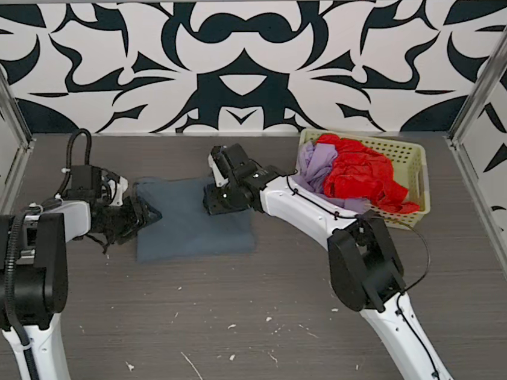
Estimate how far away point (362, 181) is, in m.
0.96
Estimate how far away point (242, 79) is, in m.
1.15
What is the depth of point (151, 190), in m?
1.08
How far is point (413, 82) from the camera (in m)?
1.17
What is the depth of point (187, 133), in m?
1.27
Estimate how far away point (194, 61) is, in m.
1.11
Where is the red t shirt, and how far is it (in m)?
(357, 172), 1.003 m
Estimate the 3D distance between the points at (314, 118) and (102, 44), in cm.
58.4
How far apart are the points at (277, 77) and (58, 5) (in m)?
0.53
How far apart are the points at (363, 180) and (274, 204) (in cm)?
27.3
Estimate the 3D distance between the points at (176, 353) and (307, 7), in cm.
77.5
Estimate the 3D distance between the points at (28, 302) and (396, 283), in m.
0.50
